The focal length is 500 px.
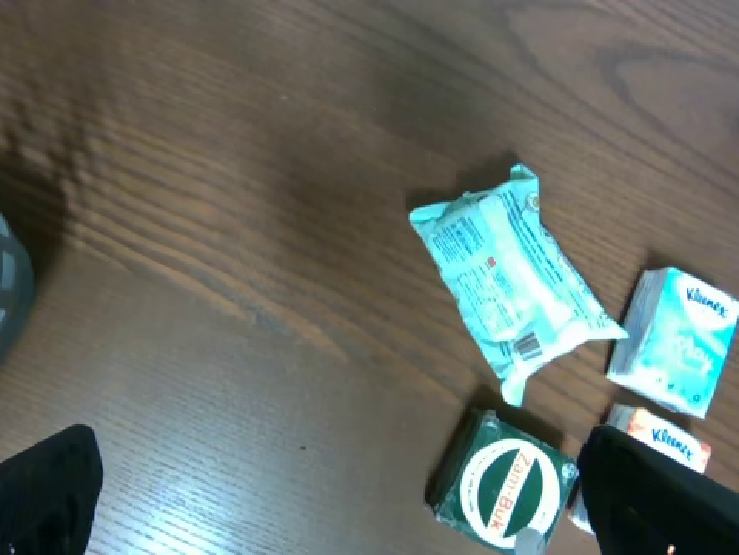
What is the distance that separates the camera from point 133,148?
0.291 meters

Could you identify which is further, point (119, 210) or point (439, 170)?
point (439, 170)

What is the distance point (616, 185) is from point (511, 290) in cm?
12.1

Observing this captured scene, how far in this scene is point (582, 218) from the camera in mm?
331

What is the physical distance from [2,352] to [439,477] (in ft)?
0.832

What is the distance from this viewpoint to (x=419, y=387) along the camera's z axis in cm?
29.8

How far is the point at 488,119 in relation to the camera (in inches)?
13.03

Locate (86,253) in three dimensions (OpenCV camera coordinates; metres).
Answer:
(-0.164, -0.014, 0.278)

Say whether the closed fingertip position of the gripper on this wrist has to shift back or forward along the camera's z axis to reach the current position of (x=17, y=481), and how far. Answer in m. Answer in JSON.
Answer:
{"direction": "back", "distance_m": 0.026}

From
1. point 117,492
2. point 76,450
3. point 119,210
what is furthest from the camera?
point 119,210

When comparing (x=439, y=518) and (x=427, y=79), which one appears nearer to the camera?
(x=439, y=518)

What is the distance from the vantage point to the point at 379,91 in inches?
12.65

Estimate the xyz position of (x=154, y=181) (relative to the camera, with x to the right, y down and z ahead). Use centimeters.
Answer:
(-12.9, -5.8, 29.0)

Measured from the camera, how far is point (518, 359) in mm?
280

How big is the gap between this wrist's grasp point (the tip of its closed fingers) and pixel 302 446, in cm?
20.0

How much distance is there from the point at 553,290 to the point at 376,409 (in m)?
0.119

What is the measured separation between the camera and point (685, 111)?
0.355 meters

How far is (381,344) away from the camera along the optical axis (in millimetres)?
299

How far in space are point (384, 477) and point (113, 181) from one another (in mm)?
235

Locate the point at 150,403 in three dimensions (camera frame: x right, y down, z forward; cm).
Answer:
(-12.4, 7.1, 27.3)

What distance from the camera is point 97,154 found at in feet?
0.942

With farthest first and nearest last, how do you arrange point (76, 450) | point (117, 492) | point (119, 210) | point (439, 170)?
1. point (439, 170)
2. point (119, 210)
3. point (117, 492)
4. point (76, 450)

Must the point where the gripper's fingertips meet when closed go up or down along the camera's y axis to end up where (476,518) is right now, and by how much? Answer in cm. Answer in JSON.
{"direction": "down", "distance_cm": 9.4}

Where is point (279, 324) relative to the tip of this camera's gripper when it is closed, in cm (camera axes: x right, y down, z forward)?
(-4.6, -0.6, 19.6)

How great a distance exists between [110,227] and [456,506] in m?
0.249

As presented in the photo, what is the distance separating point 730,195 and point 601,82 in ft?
0.379

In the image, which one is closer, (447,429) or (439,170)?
(447,429)
